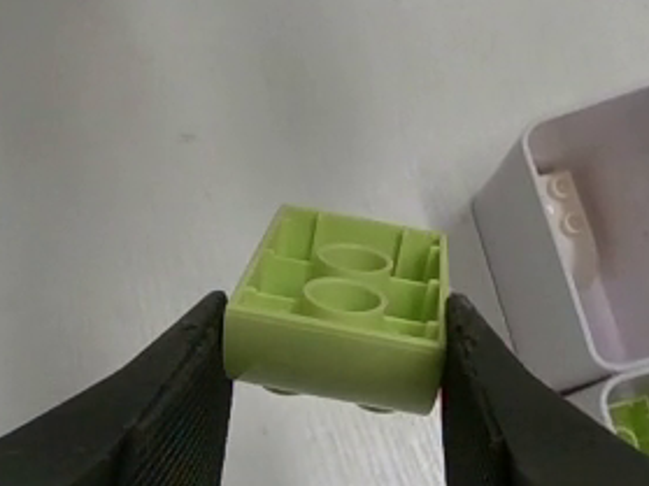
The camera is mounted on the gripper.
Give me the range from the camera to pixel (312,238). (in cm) About 15.7cm from the camera.
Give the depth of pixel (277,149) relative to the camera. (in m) 0.388m, roughly.
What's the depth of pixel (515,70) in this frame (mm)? Around 415mm.
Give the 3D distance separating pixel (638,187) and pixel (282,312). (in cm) My estimate is 24.1cm.
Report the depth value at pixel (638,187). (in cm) Maybe 34.0cm.
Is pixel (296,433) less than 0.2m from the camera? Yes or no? no
